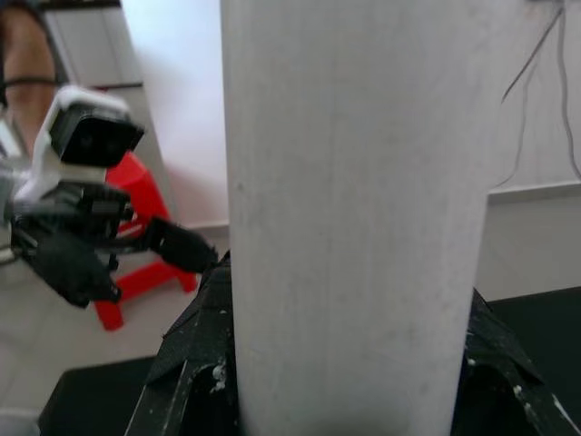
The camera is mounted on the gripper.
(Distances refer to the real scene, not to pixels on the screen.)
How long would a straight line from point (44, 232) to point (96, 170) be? 2.1 inches
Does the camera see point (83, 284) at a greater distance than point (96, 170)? nope
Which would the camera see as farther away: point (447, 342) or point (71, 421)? point (71, 421)
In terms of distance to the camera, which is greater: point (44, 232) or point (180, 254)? point (180, 254)
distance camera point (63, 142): 8.9 inches
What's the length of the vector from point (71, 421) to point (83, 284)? 5.1 inches
